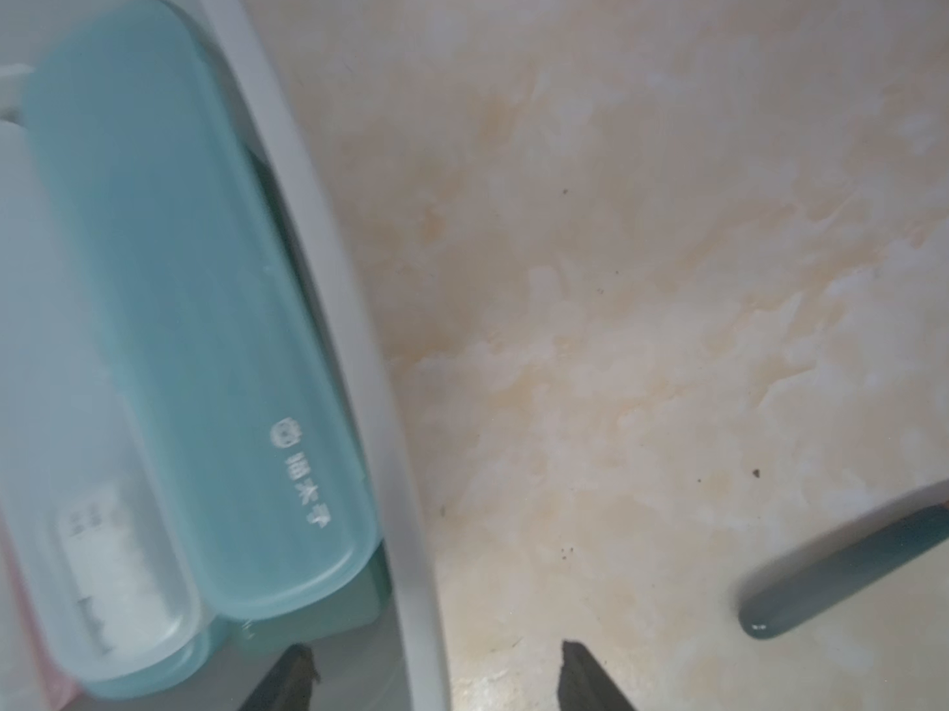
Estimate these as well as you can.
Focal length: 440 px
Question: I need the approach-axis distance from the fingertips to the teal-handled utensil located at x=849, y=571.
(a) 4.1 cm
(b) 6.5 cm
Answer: (b)

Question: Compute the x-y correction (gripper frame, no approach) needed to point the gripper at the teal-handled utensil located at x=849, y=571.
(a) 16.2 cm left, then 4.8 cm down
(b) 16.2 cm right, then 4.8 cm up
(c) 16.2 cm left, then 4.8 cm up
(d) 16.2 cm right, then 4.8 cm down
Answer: (d)

